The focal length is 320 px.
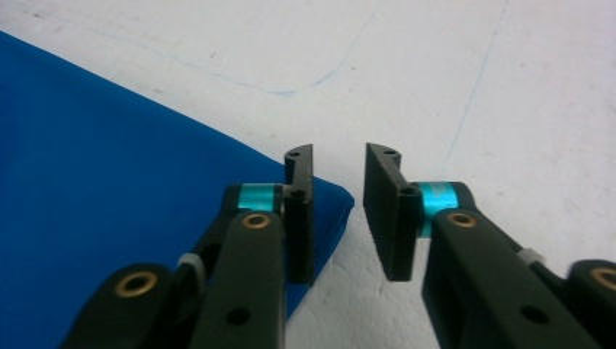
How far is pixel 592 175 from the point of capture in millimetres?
133

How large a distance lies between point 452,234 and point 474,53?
0.150 m

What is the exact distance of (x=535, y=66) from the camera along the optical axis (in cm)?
16.7

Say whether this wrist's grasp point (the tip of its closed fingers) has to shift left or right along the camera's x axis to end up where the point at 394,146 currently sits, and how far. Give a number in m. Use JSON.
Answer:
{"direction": "right", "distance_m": 0.032}

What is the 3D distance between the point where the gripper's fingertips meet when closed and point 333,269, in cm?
3.3

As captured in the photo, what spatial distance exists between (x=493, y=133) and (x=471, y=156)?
0.71 inches

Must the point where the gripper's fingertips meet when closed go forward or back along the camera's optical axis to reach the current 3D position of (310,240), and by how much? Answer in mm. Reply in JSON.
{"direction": "back", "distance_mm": 31}

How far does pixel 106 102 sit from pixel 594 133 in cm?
24.5

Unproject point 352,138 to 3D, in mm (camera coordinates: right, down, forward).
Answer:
(22, -17, 153)

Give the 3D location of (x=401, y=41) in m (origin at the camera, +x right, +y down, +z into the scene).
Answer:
(0.055, -0.078, 0.185)

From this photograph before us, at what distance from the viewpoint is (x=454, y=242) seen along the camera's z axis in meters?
0.064

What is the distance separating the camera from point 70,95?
7.02 inches

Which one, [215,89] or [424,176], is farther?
[215,89]

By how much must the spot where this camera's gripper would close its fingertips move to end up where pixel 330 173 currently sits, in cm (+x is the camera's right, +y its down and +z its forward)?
(0.2, -0.7, 3.2)

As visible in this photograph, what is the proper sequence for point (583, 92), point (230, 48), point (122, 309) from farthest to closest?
point (230, 48) → point (583, 92) → point (122, 309)

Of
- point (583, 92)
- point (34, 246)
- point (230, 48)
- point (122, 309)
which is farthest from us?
point (230, 48)

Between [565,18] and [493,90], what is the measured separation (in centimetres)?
7.7

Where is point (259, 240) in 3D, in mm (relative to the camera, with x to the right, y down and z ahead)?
(-10, 14, 65)

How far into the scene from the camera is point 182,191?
142mm

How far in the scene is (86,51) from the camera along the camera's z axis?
0.206 m

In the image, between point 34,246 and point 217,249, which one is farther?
point 34,246

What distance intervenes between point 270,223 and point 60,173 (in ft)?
0.450

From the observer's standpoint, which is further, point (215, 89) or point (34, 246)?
point (215, 89)

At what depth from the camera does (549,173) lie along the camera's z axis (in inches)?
5.33

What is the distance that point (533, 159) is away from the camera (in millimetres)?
139

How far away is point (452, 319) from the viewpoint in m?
0.064

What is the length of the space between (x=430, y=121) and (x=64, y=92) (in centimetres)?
20.3
